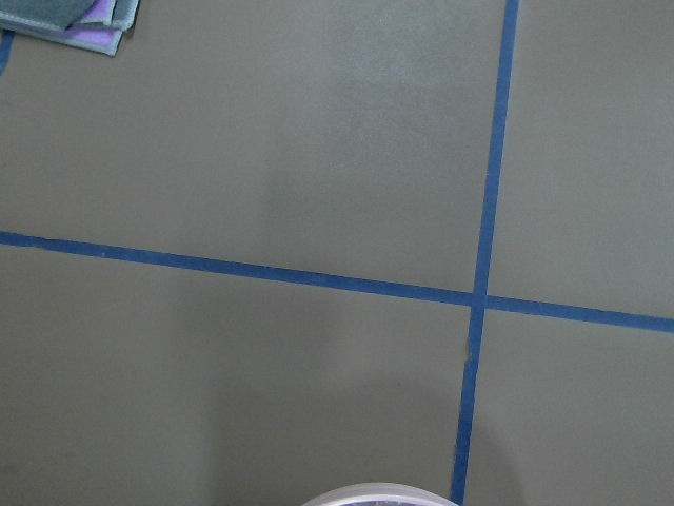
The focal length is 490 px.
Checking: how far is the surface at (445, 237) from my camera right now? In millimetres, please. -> about 369 millimetres
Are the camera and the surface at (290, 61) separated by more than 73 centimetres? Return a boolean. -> false
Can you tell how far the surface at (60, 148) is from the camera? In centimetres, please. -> about 38.7 centimetres
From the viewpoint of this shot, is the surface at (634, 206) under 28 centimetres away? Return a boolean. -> false
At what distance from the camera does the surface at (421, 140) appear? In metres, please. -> about 0.376 metres
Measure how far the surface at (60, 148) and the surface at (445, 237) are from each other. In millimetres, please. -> about 311 millimetres
